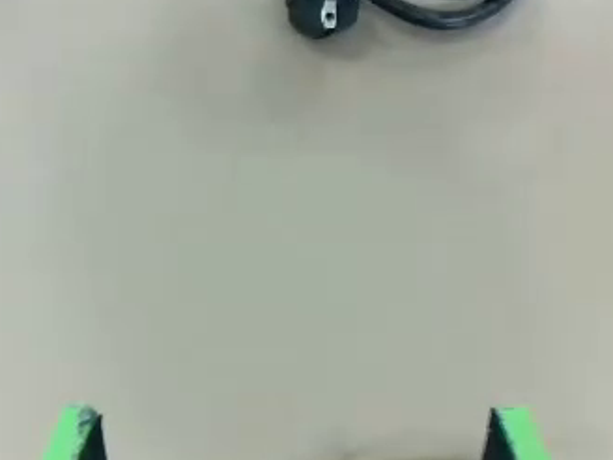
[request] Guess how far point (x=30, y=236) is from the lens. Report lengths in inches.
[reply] 12.7
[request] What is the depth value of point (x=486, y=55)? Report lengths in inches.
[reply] 14.7
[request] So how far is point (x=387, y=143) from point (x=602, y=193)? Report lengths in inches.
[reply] 5.3
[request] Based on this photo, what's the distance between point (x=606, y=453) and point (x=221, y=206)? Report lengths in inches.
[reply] 10.2
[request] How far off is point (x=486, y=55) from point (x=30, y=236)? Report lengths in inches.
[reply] 10.6
